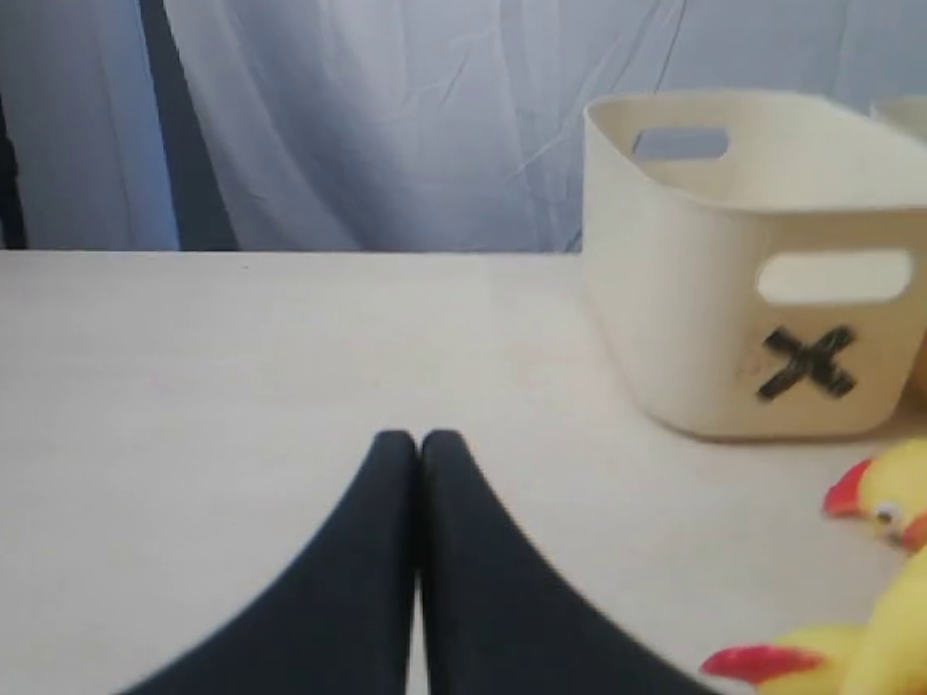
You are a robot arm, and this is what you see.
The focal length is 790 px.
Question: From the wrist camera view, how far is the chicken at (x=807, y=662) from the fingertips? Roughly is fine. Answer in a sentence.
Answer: The distance separating the chicken at (x=807, y=662) from the fingertips is 224 millimetres.

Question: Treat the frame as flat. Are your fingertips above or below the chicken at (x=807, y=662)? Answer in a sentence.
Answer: In the frame, the fingertips are above the chicken at (x=807, y=662).

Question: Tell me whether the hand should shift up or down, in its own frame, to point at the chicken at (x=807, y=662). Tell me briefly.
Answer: You'd move down.

